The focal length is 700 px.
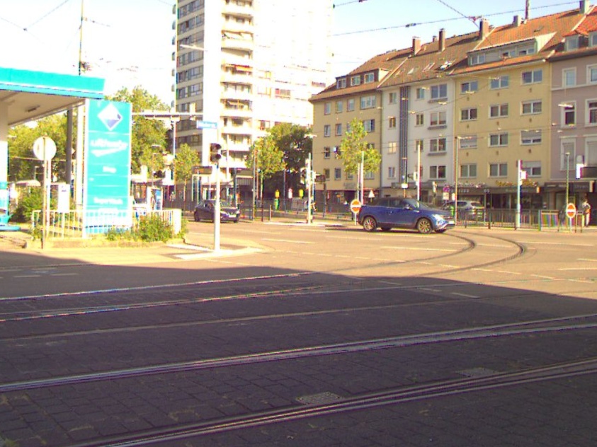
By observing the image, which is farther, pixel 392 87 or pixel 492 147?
pixel 392 87

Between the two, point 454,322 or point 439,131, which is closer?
point 454,322

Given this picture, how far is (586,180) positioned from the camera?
62.7m

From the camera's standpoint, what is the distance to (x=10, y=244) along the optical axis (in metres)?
16.5

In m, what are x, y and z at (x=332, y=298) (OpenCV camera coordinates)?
(0.41, 0.94, 9.29)

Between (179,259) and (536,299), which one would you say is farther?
(179,259)

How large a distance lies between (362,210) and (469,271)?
1958 centimetres

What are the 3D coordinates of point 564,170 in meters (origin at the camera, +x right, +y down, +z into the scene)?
(23.26, -4.63, 65.67)

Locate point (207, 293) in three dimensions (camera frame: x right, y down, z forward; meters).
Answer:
(-1.26, 0.92, 9.40)

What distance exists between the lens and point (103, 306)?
25.8 ft

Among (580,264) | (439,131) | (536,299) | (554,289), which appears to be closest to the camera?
(536,299)

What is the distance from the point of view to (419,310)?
28.3ft

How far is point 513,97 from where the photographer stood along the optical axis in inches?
2732

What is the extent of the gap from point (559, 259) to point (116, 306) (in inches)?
442

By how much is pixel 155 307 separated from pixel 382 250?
36.3ft

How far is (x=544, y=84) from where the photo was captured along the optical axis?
220 feet

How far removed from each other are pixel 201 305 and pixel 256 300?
2.73 feet

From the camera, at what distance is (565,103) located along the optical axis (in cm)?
6552

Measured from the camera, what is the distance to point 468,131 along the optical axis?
73680mm

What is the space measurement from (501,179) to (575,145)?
23.1 feet

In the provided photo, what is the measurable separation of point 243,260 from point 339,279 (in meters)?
3.57

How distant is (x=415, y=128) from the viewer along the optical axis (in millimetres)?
78955

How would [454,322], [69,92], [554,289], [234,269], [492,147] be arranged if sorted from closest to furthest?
[454,322] < [554,289] < [234,269] < [69,92] < [492,147]
